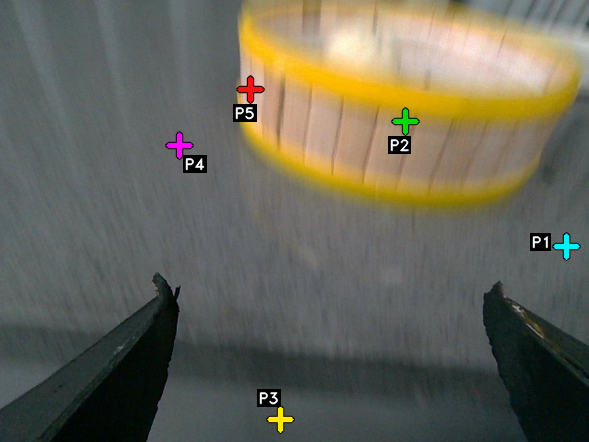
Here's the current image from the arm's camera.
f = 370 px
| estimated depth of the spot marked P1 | 19.6 cm. |
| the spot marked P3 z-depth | 11.9 cm. |
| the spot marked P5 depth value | 21.9 cm. |
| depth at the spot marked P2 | 17.1 cm. |
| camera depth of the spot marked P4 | 23.2 cm. |
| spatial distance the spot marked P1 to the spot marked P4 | 23.1 cm. |
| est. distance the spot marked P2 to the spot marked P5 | 9.7 cm. |
